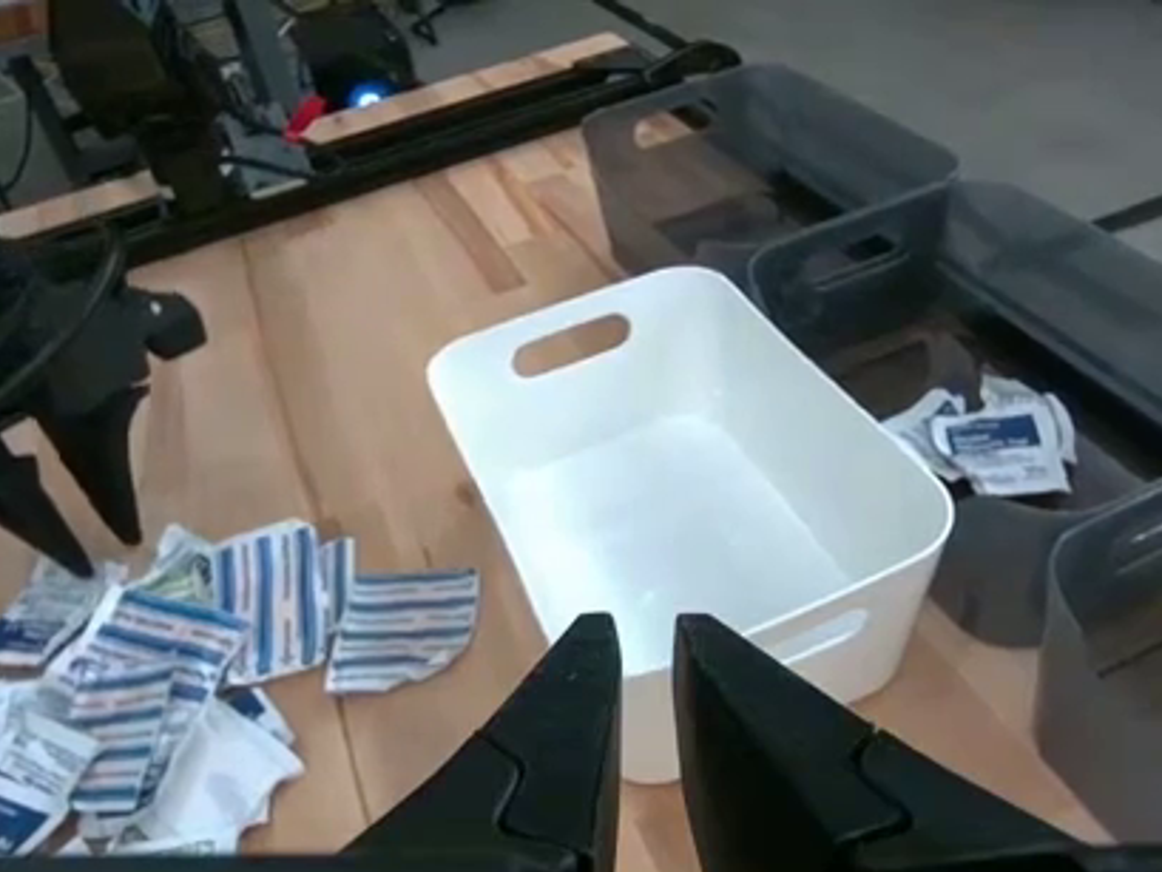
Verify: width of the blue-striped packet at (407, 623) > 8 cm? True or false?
false
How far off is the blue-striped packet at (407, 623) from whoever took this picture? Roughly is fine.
about 0.39 m
